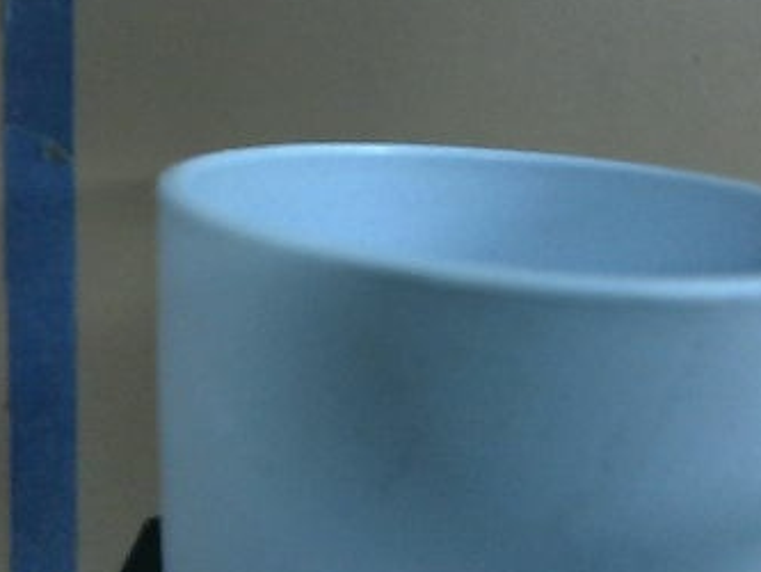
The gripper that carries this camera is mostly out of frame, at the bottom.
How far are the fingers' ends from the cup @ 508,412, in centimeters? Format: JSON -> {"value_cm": 6.6}
